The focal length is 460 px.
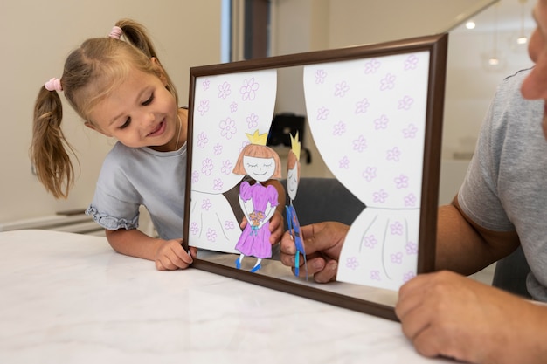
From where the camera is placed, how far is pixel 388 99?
507 millimetres

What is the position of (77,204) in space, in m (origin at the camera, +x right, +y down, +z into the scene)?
(-0.71, 0.08, 1.69)

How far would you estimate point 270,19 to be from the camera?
3.50 metres

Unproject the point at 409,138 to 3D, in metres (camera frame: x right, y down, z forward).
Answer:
(0.14, -0.05, 0.49)

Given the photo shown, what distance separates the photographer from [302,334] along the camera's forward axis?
0.49 metres

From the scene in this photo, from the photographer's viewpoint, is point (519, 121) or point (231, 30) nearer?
point (519, 121)

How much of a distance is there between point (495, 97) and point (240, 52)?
102 inches

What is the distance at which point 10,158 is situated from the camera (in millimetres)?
1425

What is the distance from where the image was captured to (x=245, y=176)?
0.65 m

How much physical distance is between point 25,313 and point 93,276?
0.15m

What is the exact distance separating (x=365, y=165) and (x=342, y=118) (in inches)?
2.5

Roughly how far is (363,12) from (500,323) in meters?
3.56

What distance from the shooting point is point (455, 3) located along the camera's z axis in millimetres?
3328

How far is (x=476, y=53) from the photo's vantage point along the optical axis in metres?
2.50

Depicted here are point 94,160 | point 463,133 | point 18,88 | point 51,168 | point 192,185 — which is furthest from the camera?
point 463,133

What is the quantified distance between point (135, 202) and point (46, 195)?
749mm

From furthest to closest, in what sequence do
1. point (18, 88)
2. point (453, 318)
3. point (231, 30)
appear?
1. point (231, 30)
2. point (18, 88)
3. point (453, 318)

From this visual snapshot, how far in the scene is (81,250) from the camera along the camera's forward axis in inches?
34.6

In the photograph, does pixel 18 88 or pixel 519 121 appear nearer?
pixel 519 121

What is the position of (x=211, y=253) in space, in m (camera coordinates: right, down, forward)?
(-0.10, 0.12, 0.79)

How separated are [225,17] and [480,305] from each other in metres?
2.95

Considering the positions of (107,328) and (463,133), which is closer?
(107,328)

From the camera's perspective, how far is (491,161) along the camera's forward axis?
0.70 metres
